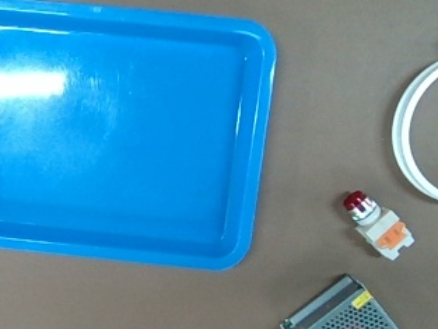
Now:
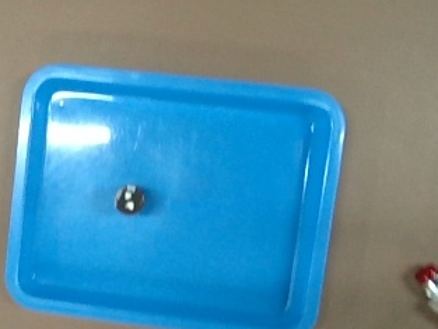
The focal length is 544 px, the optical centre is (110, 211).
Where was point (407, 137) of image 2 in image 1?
[337, 68]
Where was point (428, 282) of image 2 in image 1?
[355, 207]
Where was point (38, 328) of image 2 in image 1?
out of view
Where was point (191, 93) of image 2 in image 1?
[125, 24]
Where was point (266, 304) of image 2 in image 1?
[203, 233]
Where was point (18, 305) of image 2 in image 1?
out of view
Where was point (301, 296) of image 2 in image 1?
[235, 223]
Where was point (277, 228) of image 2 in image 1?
[213, 159]
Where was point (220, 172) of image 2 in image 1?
[157, 105]
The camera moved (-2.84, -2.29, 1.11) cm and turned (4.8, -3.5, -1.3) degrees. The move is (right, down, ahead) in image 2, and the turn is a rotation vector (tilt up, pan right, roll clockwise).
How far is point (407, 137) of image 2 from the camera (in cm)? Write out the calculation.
Match in image 1: (337, 68)
Lens distortion: small
Without the rotation = (337, 68) rotated by (-4.8, 3.5, 1.3) degrees = (375, 118)
Shift in x = 375 - 407 = -32 px
Pixels from centre = 375 - 110 = 265 px
Depth = (focal length · move right - pixels from centre · move ahead) / shift = (544 · (-2.84) - 265 · 1.11) / (-32) = (-1544.96 - 294.15) / (-32) = -1839.11 / (-32) = 57.5 cm
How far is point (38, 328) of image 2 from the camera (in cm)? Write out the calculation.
Match in image 1: out of view, so can't triangulate
Estimated depth ≈ 61.7 cm
